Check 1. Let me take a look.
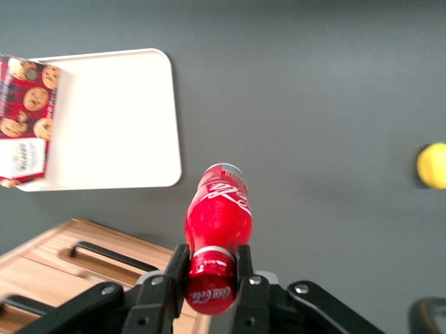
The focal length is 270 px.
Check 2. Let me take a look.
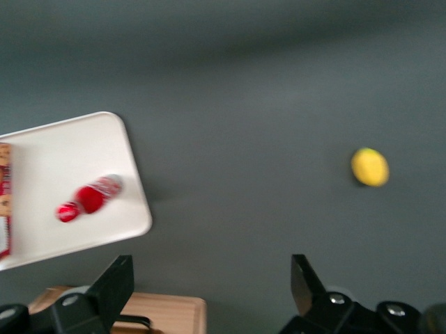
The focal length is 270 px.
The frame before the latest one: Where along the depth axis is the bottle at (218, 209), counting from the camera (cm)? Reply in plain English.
The distance from the camera to the bottle at (218, 209) comes out to 18.6 cm.

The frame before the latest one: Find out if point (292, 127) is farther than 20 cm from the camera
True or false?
True

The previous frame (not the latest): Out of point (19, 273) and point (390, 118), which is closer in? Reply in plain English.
From the camera's viewpoint, the closer of point (19, 273) and point (390, 118) is point (19, 273).

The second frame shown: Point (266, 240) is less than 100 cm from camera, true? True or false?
True

